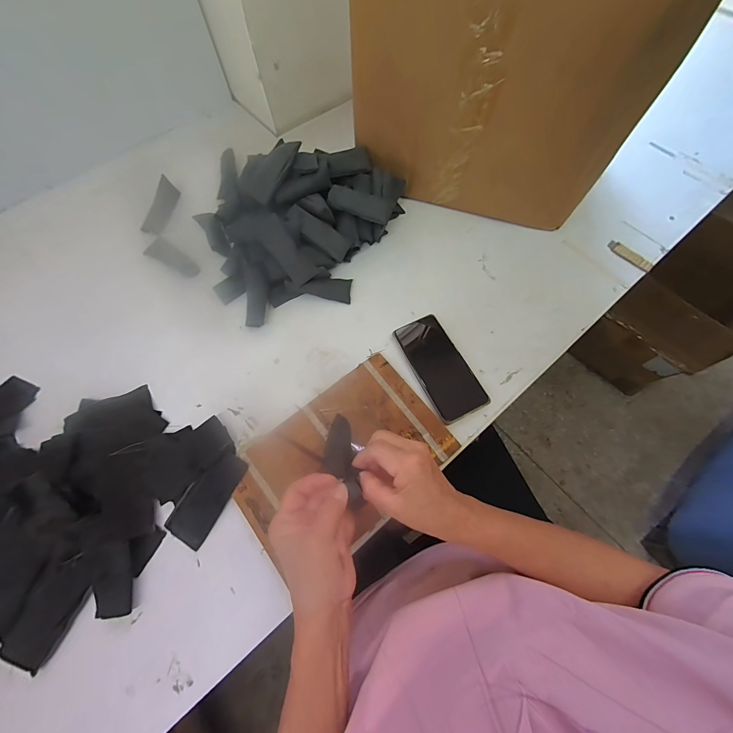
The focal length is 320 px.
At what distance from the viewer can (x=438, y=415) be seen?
1.477ft

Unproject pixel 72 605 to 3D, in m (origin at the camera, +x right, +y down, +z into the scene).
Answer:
(-0.347, 0.282, 0.377)

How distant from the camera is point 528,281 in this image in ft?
1.745

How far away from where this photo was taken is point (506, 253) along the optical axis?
1.813 ft

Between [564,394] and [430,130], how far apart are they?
1.124 meters

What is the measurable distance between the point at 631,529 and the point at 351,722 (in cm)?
125.3

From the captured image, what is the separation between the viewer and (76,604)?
37.8 centimetres

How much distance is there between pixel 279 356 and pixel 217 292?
0.500ft

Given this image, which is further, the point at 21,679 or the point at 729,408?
the point at 729,408

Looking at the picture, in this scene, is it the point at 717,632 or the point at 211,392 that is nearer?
the point at 717,632

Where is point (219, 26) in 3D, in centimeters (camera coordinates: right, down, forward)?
(-26.8, -61.7, 58.2)

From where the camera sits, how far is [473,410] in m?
0.452

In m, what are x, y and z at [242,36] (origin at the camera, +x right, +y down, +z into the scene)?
(-0.212, -0.565, 0.549)

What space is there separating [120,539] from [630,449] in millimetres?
1477

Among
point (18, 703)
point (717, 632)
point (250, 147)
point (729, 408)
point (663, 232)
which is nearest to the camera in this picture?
point (717, 632)

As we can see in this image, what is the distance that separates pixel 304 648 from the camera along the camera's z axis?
0.823 ft

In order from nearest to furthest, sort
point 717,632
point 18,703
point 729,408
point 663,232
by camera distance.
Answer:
point 717,632
point 18,703
point 663,232
point 729,408

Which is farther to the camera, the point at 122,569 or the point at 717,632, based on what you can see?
the point at 122,569

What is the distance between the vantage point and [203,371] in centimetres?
49.1

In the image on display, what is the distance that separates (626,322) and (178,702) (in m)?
1.339

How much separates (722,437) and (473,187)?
1.330 meters

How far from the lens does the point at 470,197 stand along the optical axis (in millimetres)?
556

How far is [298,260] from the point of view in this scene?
48.2cm
